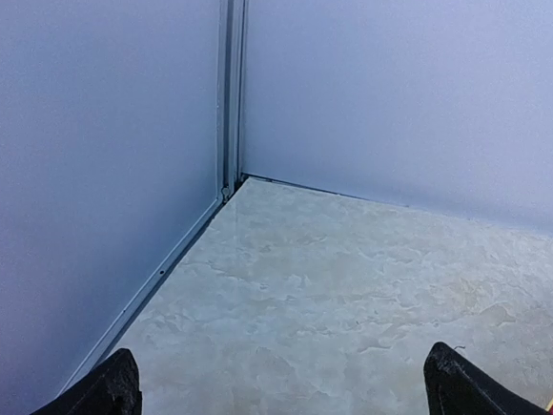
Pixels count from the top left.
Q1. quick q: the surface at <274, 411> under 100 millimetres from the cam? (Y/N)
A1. N

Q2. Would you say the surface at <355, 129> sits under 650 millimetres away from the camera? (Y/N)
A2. Y

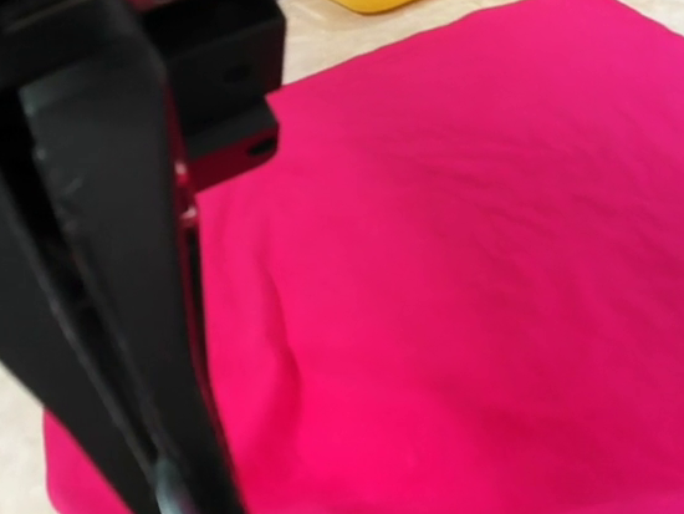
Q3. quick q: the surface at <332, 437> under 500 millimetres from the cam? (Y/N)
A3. Y

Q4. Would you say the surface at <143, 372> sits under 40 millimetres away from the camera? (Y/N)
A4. N

